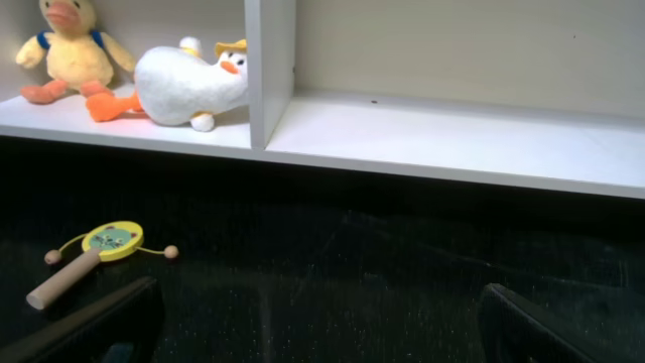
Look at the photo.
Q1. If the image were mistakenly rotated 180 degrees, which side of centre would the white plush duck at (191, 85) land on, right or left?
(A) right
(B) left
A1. (A)

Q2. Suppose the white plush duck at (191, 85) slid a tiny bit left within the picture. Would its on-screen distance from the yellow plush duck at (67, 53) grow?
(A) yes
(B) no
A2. (B)

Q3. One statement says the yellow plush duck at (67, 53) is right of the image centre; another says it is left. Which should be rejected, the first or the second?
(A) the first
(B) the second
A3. (A)

